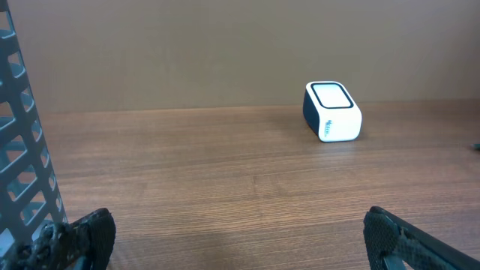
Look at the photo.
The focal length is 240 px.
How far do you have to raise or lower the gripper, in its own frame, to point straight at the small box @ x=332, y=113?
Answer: 94 mm down
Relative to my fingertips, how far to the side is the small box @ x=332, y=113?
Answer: 174 mm to the right
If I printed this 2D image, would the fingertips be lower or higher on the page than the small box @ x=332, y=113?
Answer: lower
